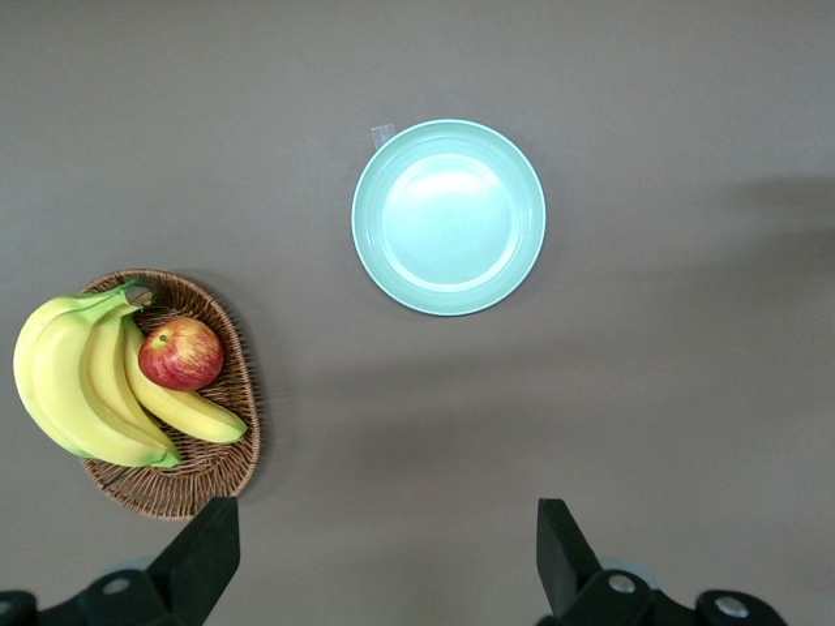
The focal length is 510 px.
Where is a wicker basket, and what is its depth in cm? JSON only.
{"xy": [213, 470], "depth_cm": 56.5}
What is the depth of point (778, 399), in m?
0.558
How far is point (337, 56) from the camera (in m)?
0.515
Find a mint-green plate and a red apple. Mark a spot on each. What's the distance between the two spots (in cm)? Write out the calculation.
Mint-green plate: pixel (448, 215), depth ≈ 53.0 cm
Red apple: pixel (180, 355), depth ≈ 48.6 cm
Difference in the image plane ≈ 29.7 cm
Depth difference = 53.0 − 48.6 = 4.4 cm
Distance = √(difference in the image plane² + depth difference²) = √(29.7² + 4.4²) = 30.0 cm
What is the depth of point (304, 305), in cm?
55.2
